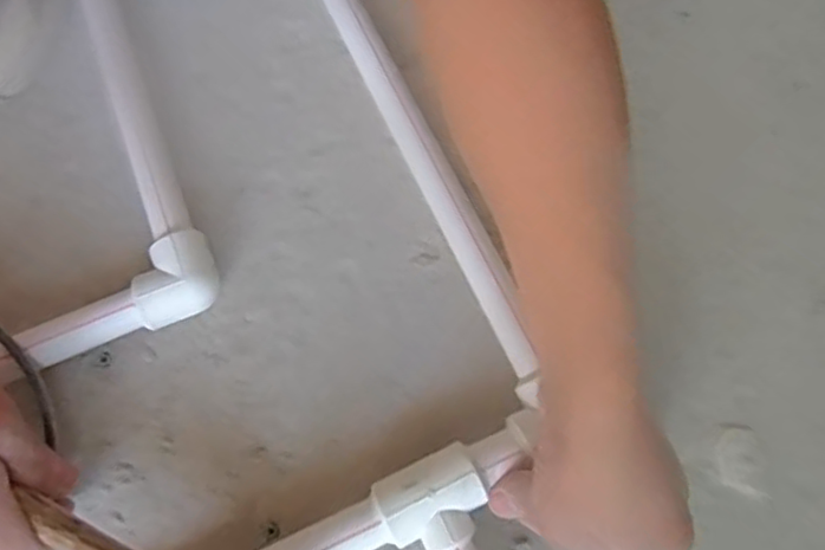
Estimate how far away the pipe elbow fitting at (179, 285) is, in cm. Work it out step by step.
Endpoints: (129, 293), (214, 261)
Actual size ≈ 5.7 cm
Size in the image = √((214 − 129)² + (293 − 261)²) = 91 px
Focal length ≈ 720 px
Depth = focal length × actual size / size in the image = 720 × 5.7 / 91 = 45.1 cm
